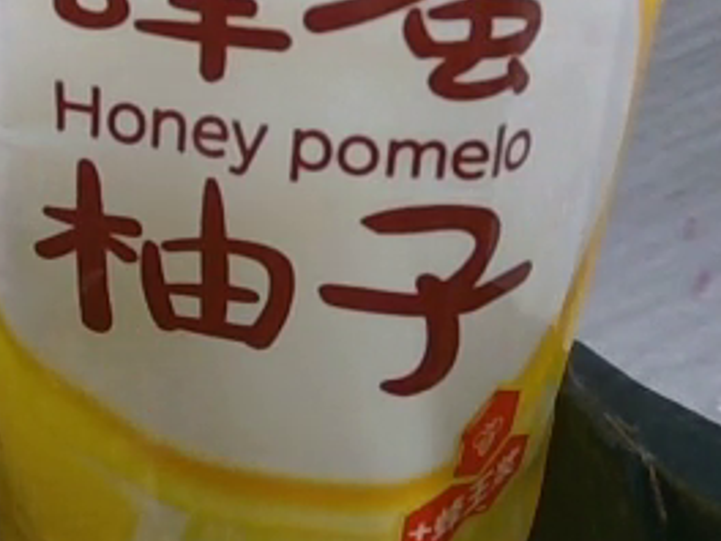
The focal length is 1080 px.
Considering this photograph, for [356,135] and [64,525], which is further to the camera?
[64,525]

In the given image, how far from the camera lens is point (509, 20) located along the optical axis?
0.239ft

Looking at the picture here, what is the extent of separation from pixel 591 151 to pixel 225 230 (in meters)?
0.03

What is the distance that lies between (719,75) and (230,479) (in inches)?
10.24

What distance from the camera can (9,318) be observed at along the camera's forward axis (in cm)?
8.6

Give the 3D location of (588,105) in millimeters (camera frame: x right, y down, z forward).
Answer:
(17, -12, 79)

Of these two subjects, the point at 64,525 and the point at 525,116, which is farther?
the point at 64,525

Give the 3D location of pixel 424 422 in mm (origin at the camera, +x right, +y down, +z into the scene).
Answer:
(5, 12, 87)

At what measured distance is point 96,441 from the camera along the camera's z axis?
90mm

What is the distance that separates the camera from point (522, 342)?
89 mm

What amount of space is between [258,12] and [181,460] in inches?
1.50

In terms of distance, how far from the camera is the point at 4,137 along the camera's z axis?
0.255ft

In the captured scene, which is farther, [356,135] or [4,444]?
[4,444]

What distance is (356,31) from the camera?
0.07 m

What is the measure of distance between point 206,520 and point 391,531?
0.051 ft

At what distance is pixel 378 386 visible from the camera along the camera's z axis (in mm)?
84

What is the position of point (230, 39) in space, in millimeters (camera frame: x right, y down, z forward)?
(-9, -16, 72)

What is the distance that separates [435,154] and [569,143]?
0.43 inches

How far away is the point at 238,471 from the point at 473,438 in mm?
20

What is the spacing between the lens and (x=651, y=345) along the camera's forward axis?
30.9 centimetres

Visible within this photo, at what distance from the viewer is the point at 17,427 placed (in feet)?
0.31
